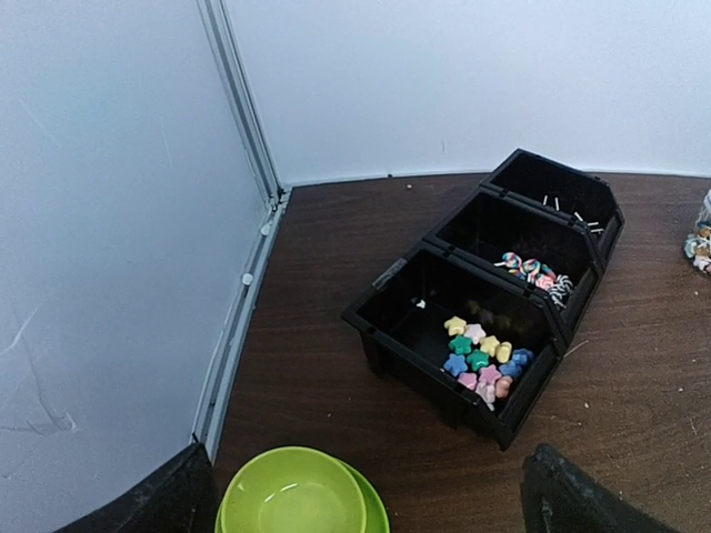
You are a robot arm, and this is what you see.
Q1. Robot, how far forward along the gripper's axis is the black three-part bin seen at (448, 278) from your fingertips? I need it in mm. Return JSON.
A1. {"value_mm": 280}

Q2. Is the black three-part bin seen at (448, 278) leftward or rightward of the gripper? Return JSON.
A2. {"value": "right"}

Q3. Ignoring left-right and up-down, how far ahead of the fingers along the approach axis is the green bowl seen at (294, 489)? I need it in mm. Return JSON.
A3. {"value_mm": 121}

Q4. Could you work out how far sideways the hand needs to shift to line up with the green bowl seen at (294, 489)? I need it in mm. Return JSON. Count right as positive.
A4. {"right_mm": -63}

